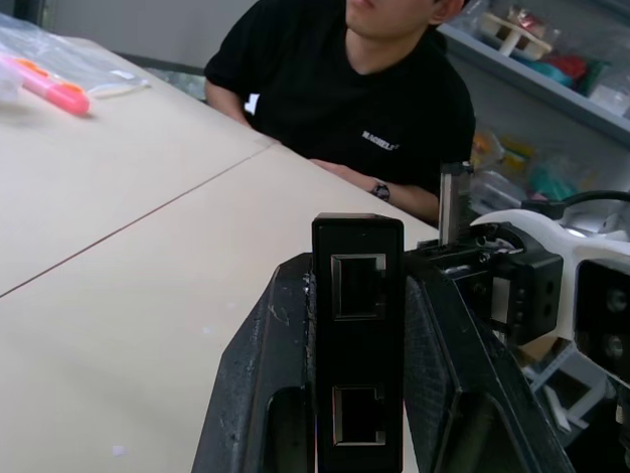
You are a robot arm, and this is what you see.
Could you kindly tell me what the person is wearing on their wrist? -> A watch
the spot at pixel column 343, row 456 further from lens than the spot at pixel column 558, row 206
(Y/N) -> N.
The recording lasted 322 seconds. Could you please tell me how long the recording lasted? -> The recording lasted 322 seconds.
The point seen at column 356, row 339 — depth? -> Close to 8.3cm.
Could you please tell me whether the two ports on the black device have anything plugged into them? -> Both ports look empty.
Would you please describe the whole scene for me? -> A gripper holds a narrow black device with two ports above a pale tabletop. A person in a black T-shirt sits across the table, and a pink object lies near a clear plastic bag on the left. Shelves with assorted items are in the background on the right.
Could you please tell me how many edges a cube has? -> Twelve edges
